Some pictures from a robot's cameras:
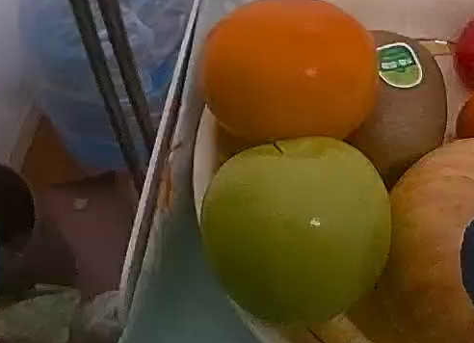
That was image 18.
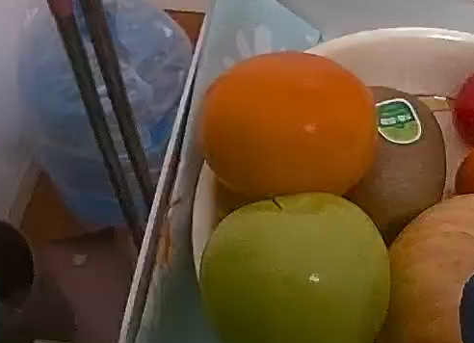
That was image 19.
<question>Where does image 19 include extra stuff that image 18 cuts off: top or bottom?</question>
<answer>top</answer>
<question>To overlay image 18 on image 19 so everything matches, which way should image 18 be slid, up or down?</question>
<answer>down</answer>
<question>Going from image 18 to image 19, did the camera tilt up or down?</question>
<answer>up</answer>
